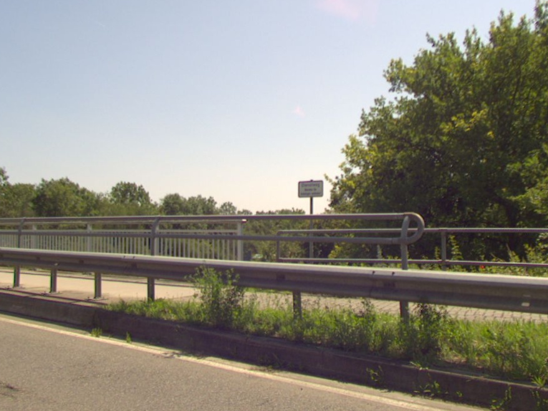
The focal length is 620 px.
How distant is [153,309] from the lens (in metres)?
8.46

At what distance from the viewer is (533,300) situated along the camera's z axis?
5.31 meters

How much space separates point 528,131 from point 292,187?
14535 millimetres

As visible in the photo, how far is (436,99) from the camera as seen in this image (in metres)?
22.5

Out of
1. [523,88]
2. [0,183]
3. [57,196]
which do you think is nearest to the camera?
[523,88]

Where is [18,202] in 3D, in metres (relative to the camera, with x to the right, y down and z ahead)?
(-25.16, -0.30, 60.25)

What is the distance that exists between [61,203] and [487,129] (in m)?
55.5

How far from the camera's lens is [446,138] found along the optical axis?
25121mm

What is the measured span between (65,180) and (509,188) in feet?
195

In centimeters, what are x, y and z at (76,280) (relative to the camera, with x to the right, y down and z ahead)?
(-420, 157, 1305)

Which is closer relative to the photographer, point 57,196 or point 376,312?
point 376,312

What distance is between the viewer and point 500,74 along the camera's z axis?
23292 mm

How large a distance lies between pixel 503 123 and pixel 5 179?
50215mm

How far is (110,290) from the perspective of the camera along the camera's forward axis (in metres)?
11.1

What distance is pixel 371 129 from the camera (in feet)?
90.7

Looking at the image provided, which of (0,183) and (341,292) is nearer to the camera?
(341,292)

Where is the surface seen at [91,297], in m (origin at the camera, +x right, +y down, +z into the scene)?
(-3.04, 1.49, 10.26)

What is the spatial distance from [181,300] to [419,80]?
1709 centimetres

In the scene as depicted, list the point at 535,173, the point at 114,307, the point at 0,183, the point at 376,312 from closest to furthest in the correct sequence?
the point at 376,312 → the point at 114,307 → the point at 535,173 → the point at 0,183

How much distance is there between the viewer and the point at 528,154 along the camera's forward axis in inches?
879

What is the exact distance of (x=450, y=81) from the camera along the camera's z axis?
980 inches

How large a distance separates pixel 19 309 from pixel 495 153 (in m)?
17.2

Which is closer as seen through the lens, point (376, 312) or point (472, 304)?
point (472, 304)
